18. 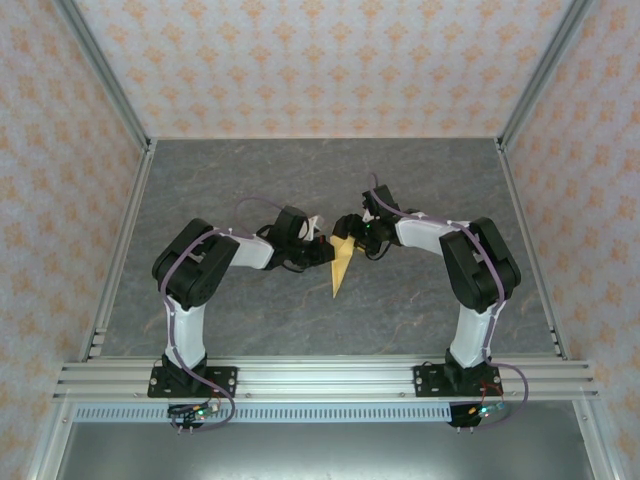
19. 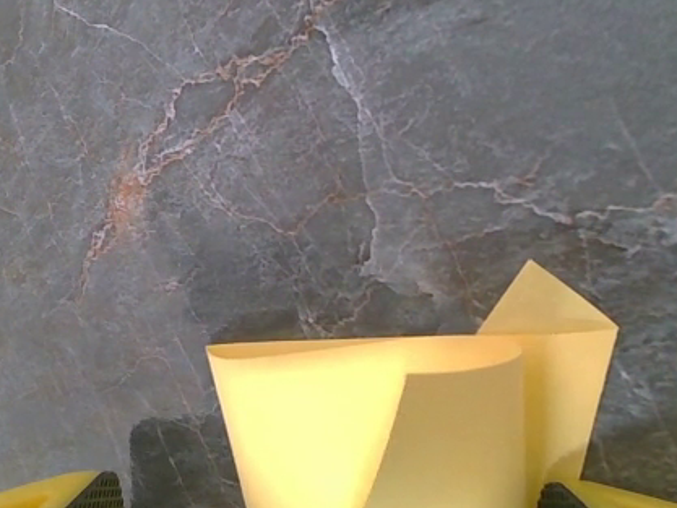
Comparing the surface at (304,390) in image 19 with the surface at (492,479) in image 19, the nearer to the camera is the surface at (492,479) in image 19.
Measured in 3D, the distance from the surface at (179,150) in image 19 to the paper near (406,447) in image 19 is 0.07 metres.
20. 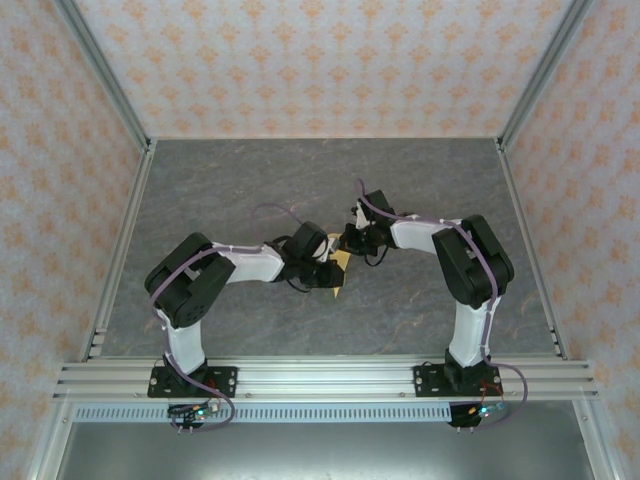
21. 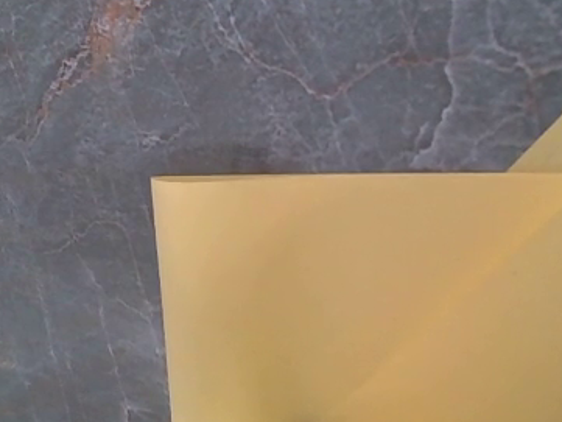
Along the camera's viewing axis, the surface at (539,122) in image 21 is 0.07 metres out.
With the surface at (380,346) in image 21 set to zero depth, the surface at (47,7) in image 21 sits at 0.04 metres.
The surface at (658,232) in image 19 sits 0.08 metres from the camera.
